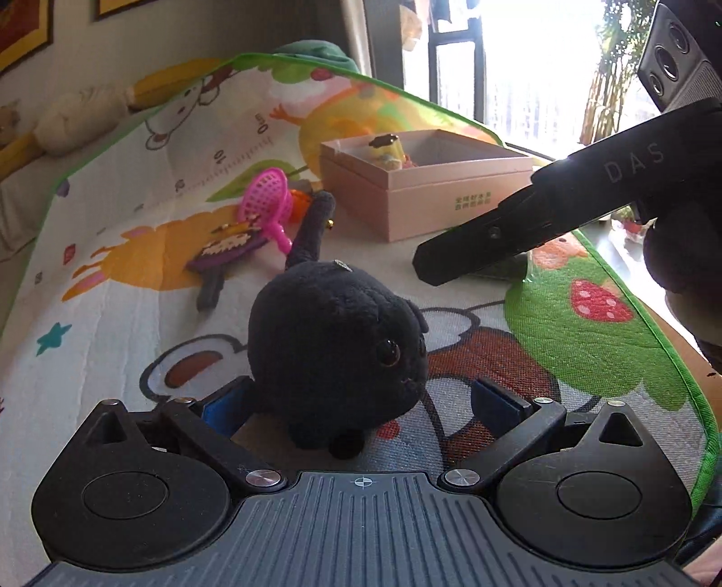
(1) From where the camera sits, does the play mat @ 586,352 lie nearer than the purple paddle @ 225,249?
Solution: Yes
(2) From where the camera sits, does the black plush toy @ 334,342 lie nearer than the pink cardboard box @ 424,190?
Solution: Yes
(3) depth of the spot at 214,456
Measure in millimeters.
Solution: I'd say 66 mm.
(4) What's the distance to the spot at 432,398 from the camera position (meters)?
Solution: Roughly 0.169 m.
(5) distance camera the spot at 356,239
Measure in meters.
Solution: Looks like 0.320 m.
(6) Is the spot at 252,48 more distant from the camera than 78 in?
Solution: No
